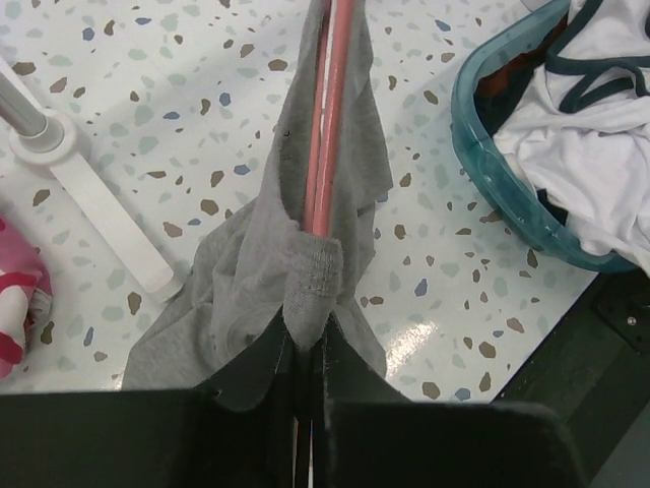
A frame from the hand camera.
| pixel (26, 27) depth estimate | 15.8in |
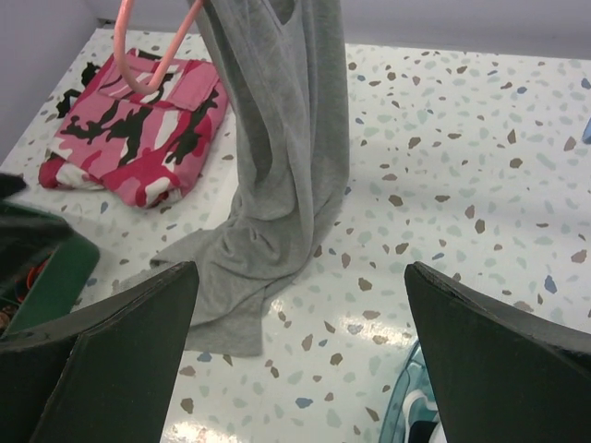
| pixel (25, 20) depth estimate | 26.8in |
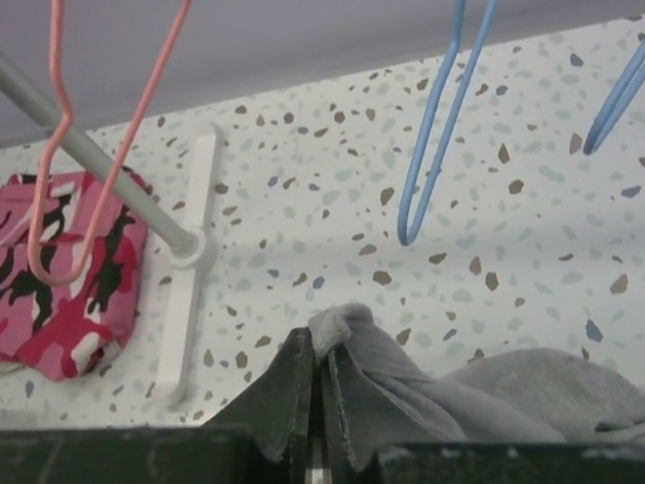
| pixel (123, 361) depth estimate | 24.0in |
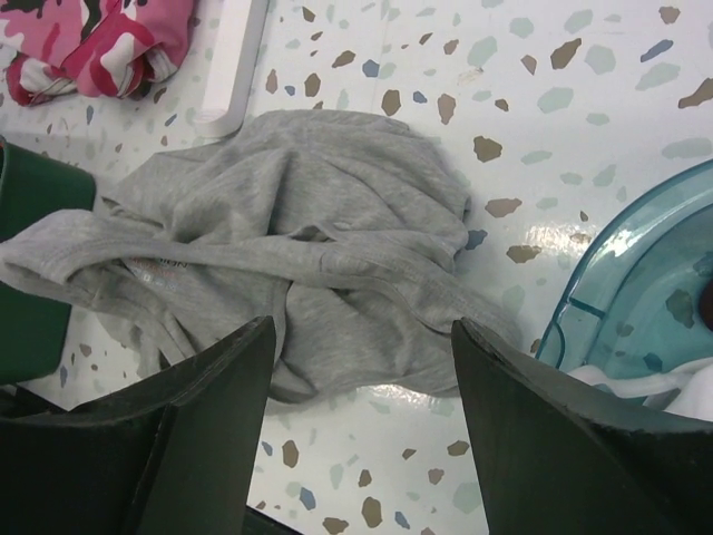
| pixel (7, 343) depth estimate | 15.6in |
